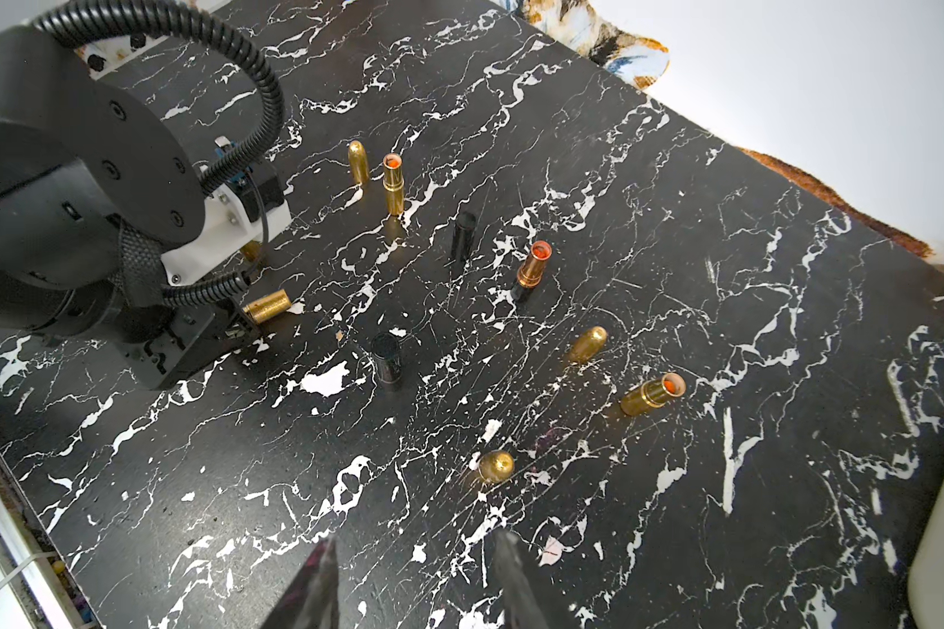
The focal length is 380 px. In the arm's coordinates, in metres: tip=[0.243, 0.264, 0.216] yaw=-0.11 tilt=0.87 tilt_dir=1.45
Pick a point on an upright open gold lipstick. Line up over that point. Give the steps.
Upright open gold lipstick: at (393, 182)
Going straight down, the gripper lands at: (420, 529)
Gap right in the image ≈ -0.026 m
Gap up in the image ≈ 0.273 m
Image right, in the arm's axes = (cos(yaw), sin(yaw)) = (cos(-0.11), sin(-0.11)) = (0.994, -0.110)
Image up, in the arm's axes = (-sin(yaw), cos(yaw)) = (0.110, 0.994)
Move = gap right × image right + gap up × image up = -0.026 × (0.994, -0.110) + 0.273 × (0.110, 0.994) = (0.004, 0.274) m
New position = tip + move = (0.243, 0.264) + (0.004, 0.274) = (0.247, 0.538) m
Distance to move = √(0.004² + 0.274²) = 0.274 m
Lined up before the move (within 0.02 m)? 0.274 ≥ 0.02, so no
